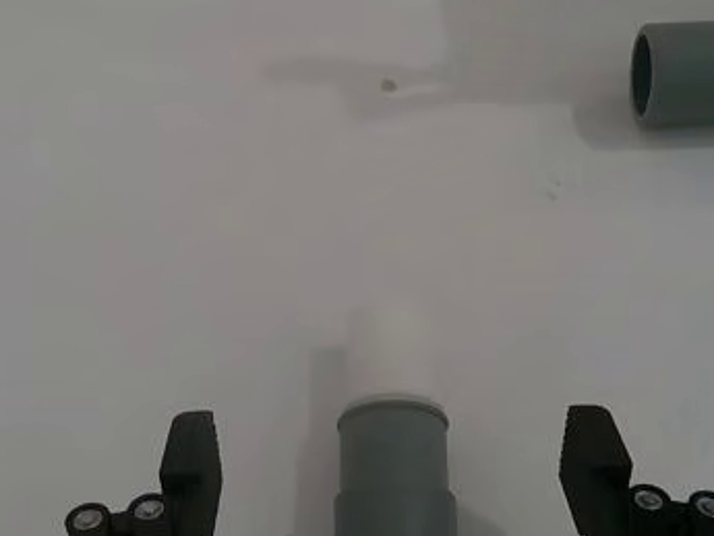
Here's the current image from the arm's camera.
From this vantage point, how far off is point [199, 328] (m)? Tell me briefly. Looks like 0.210 metres.
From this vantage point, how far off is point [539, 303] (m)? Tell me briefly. Looks like 0.210 metres.
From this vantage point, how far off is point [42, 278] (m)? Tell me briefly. Looks like 0.221 metres.
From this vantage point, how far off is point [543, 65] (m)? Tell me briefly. Looks like 0.267 metres.
